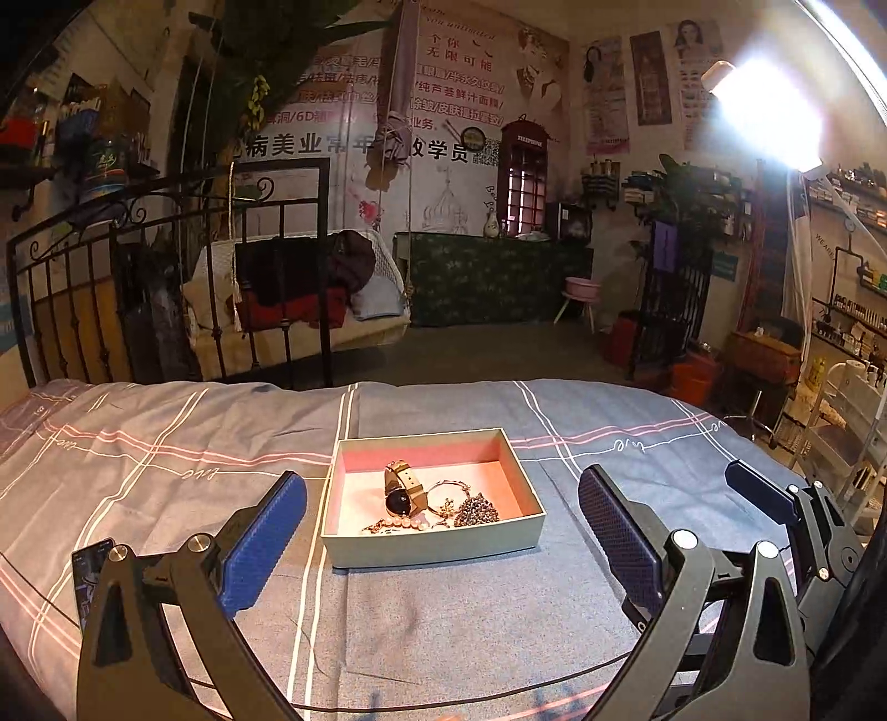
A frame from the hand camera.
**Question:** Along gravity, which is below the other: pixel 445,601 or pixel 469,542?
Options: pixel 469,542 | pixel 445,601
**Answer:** pixel 445,601

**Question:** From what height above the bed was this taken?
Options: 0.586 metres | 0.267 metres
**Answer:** 0.267 metres

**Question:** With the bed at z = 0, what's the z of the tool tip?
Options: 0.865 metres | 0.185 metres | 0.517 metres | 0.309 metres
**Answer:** 0.185 metres

